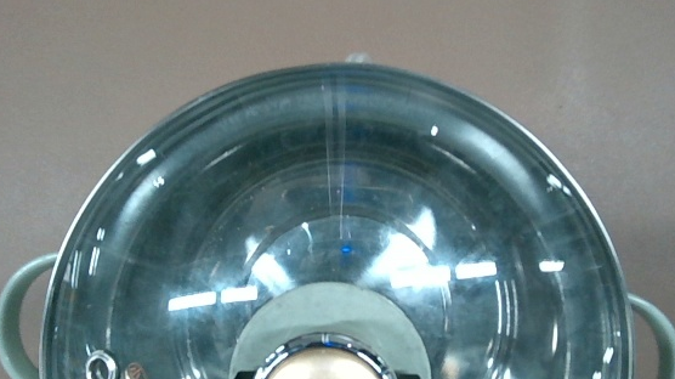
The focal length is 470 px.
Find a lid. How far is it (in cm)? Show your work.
Location: (362, 202)
Opposite edges: (63, 246), (622, 283)
Size in pixels = sqrt((622 - 63)**2 + (283 - 246)**2) = 560 px
True size ~ 22.9 cm
Distance from the camera = focal length * true size / size in pixels = 470 * 22.9 / 560 = 19.2 cm
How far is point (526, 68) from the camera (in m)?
0.33
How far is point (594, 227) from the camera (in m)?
0.19
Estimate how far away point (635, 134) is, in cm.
32.7
